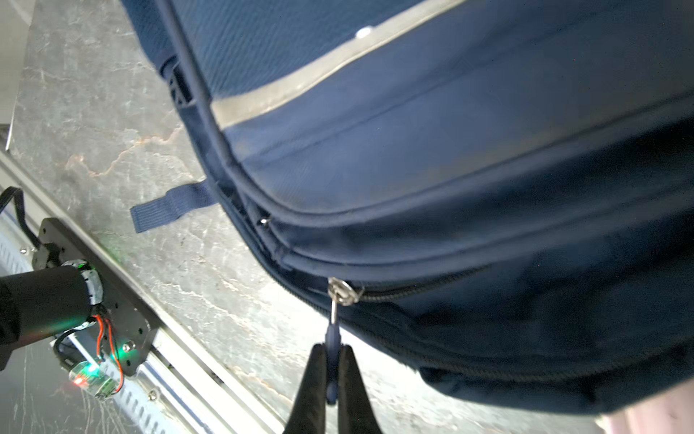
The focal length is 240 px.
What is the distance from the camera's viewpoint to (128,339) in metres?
0.250

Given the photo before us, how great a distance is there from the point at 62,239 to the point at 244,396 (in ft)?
0.887

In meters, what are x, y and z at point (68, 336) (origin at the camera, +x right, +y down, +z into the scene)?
(-0.291, 0.124, 0.266)

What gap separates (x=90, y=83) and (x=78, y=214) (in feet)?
0.457

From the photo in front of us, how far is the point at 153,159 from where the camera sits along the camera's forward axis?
0.241m

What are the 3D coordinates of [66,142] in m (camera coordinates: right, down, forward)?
(-0.311, -0.082, 0.283)

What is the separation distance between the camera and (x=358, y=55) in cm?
7.1

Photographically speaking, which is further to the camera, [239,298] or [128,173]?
[128,173]

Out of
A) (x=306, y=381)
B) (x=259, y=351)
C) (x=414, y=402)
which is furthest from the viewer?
(x=259, y=351)

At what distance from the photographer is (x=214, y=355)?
22.8 centimetres

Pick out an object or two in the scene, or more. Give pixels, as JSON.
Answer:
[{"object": "metal slider", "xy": [343, 293]}]

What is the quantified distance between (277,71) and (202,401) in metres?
0.287

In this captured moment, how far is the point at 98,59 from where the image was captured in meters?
0.259

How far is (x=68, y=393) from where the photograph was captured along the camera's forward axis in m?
0.302

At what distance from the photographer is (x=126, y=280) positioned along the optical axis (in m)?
0.262

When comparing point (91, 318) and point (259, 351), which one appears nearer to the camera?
point (259, 351)

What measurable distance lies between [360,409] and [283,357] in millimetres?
163

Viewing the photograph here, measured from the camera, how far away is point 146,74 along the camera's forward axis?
0.238 meters
